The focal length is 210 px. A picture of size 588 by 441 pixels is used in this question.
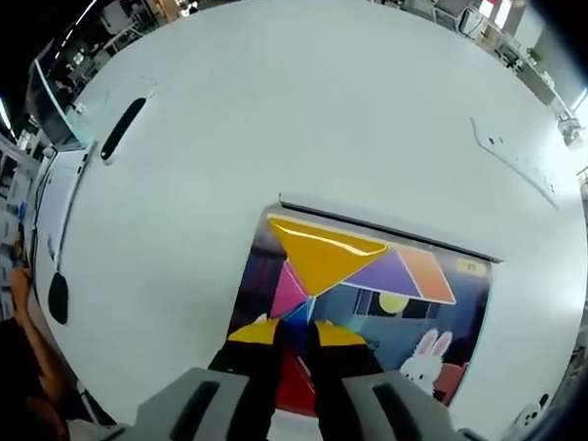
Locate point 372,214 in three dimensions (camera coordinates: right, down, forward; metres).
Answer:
(0.062, -0.005, 0.157)

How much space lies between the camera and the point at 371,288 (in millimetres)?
124

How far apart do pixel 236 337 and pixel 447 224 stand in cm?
18.5

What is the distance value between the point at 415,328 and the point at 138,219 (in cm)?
27.4

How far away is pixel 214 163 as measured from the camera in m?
0.184

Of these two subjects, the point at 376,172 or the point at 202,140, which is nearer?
the point at 376,172

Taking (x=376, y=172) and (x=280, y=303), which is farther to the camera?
(x=376, y=172)

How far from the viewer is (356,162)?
0.171 m

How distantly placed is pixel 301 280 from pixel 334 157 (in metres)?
0.109

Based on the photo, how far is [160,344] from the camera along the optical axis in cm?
14.1

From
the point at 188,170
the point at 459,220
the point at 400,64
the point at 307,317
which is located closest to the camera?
the point at 307,317

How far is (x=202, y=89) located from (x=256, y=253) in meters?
0.244

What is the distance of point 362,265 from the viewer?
5.06 inches

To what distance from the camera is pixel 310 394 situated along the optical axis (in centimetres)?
10.6

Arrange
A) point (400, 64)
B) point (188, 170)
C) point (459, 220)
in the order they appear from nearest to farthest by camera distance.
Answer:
point (459, 220) < point (188, 170) < point (400, 64)

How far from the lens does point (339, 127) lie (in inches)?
7.21

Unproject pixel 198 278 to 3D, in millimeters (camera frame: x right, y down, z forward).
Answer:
(-81, 49, 156)

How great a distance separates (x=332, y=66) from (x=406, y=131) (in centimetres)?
13.3

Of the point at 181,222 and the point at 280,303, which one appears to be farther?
the point at 181,222

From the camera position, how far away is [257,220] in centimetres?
16.4

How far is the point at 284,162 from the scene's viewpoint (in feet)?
0.578

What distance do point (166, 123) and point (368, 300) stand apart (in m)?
0.298

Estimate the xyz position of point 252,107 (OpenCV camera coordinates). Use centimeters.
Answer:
(-4.6, -12.5, 20.0)
